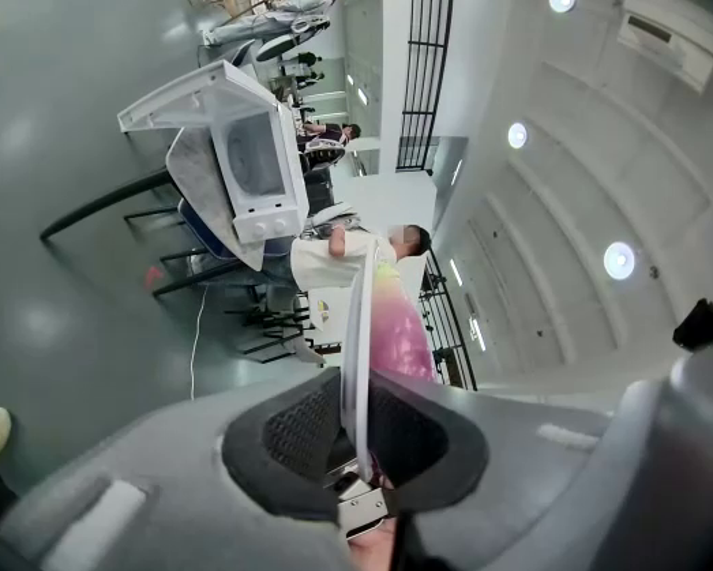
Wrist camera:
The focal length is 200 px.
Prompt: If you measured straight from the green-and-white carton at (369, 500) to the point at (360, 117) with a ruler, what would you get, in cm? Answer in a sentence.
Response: I'd need a view that shows the green-and-white carton, and this one doesn't.

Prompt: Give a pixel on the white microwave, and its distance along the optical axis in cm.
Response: (240, 157), 58.1 centimeters

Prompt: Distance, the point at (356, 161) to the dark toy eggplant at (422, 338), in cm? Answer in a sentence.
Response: I can't see the dark toy eggplant here.

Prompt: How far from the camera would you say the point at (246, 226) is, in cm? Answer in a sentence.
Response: It's about 64.7 centimeters away.

